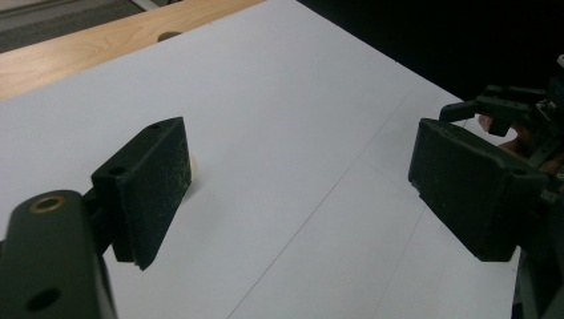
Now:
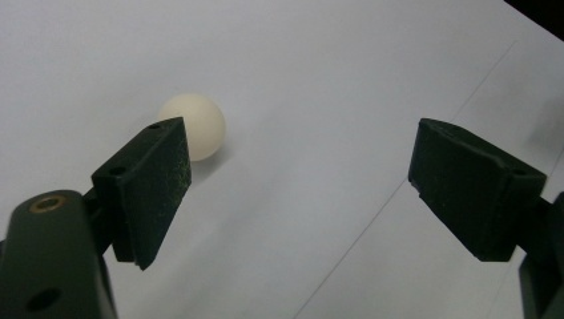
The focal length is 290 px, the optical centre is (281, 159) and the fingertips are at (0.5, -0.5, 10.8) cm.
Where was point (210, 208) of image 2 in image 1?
[189, 222]
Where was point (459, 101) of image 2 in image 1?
[368, 137]
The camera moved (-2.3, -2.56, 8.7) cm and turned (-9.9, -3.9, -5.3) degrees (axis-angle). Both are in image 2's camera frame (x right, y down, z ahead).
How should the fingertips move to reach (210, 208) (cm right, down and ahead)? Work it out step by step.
Same point in image 1: (189, 222)
Lens distortion: small
Corrected for the turn = (189, 222) rotated by (9.9, 3.9, 5.3) degrees = (209, 163)
Shift in y = 163 - 208 = -45 px
Pixels from centre = 163 - 159 = 4 px
Depth = (focal length * move down - pixels from centre * move ahead) / shift = (290 * (-2.56) - 4 * 8.7) / (-45) = (-742.4 - 34.8) / (-45) = -777.2 / (-45) = 17.3 cm
Right of the camera = (x - centre x) * depth / focal length = (210 - 281) * 17.3 / 290 = -4.2 cm
Down from the camera = (y - centre y) * depth / focal length = (208 - 159) * 17.3 / 290 = 2.9 cm
Offset = (right, down, depth) - fingertips = (-4.2, 2.9, 17.3) - (0.5, -0.5, 10.8) = (-4.7, 3.4, 6.5) cm
Is that point where the fingertips would close? no
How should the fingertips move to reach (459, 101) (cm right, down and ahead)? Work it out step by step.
Same point in image 1: (368, 137)
Lens distortion: small
Corrected for the turn = (368, 137) rotated by (9.9, 3.9, 5.3) degrees = (397, 94)
Shift in x = 397 - 459 = -62 px
Pixels from centre = 397 - 281 = 116 px
Depth = (focal length * move right - pixels from centre * move ahead) / shift = (290 * (-2.3) - 116 * 8.7) / (-62) = (-667 - 1009.2) / (-62) = -1676.2 / (-62) = 27.0 cm
Right of the camera: about 16.7 cm
Down from the camera: about -5.5 cm
Offset = (right, down, depth) - fingertips = (16.7, -5.5, 27.0) - (0.5, -0.5, 10.8) = (16.2, -5.0, 16.2) cm
Is that point where the fingertips would close? no
